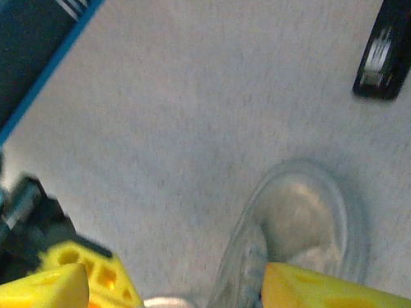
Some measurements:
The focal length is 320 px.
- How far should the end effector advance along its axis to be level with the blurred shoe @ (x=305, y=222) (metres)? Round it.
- Approx. 0.14 metres
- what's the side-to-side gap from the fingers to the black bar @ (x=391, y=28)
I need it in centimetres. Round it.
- Right 19 centimetres
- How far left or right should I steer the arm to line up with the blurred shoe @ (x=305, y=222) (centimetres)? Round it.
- Right 10 centimetres
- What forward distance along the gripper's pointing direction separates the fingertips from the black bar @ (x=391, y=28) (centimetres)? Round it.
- Approx. 23 centimetres
